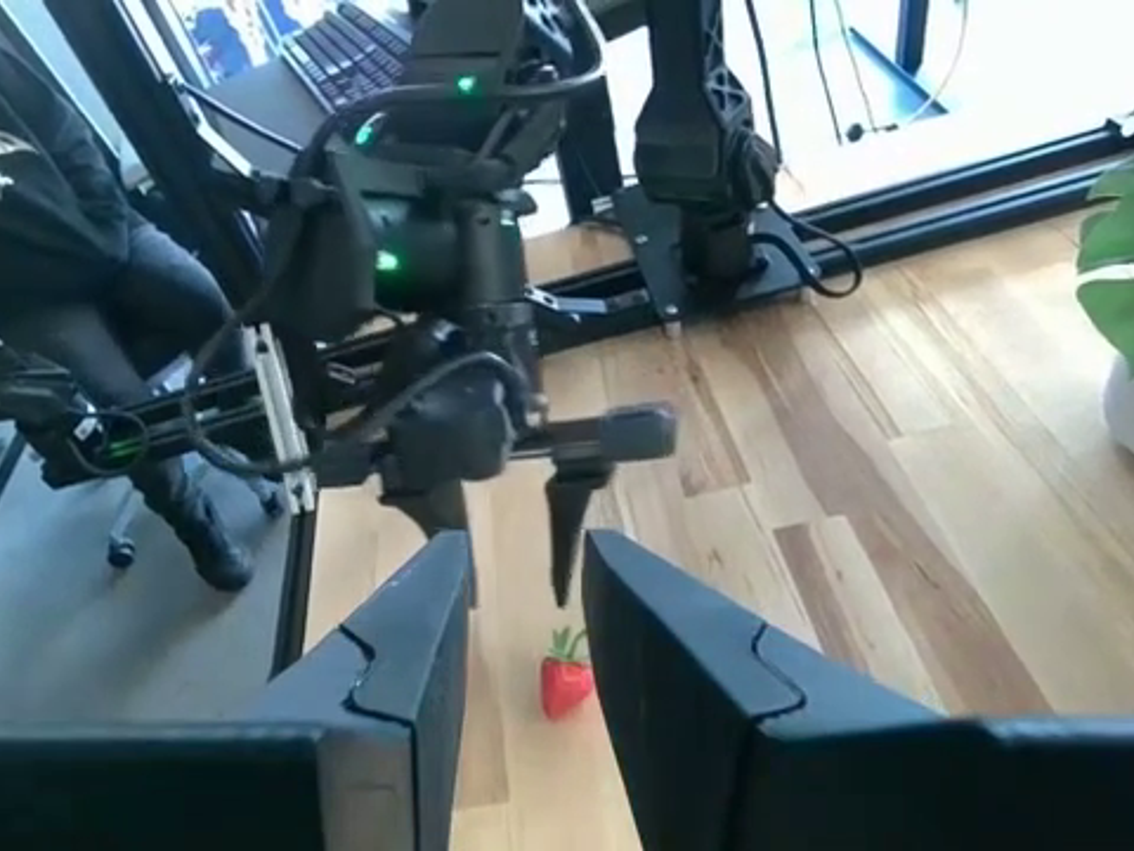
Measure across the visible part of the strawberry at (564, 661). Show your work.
Actual span ~ 4.9 cm
Opposite edges: (562, 629), (569, 709)
Span in pixels = sqrt((569 - 562)**2 + (709 - 629)**2) = 80 px
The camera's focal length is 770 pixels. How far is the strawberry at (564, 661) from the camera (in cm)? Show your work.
Distance from the camera = focal length * actual span / span in pixels = 770 * 4.9 / 80 = 47.2 cm
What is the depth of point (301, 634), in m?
0.520
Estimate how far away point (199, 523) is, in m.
1.593
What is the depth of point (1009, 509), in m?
0.435
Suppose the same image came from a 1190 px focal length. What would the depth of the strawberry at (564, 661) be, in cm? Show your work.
Distance from the camera = focal length * actual span / span in pixels = 1190 * 4.9 / 80 = 72.9 cm
